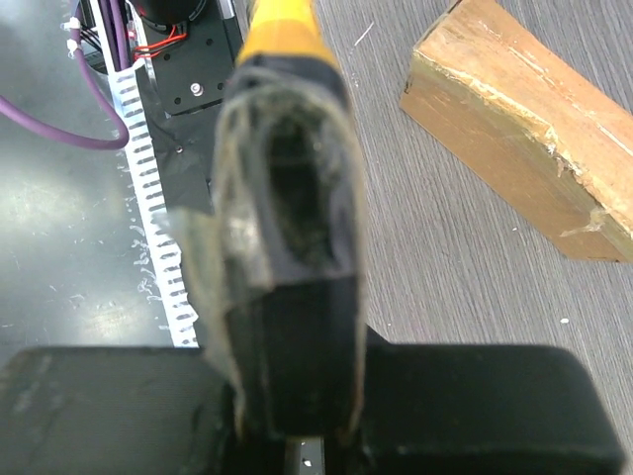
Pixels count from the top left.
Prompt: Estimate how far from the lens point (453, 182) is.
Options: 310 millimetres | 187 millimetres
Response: 310 millimetres

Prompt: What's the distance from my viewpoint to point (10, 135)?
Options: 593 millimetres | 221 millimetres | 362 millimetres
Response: 362 millimetres

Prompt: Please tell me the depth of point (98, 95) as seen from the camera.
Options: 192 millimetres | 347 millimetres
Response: 347 millimetres

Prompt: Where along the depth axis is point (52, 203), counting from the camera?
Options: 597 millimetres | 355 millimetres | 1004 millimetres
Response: 355 millimetres

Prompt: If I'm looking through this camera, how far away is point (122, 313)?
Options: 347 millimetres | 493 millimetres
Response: 347 millimetres

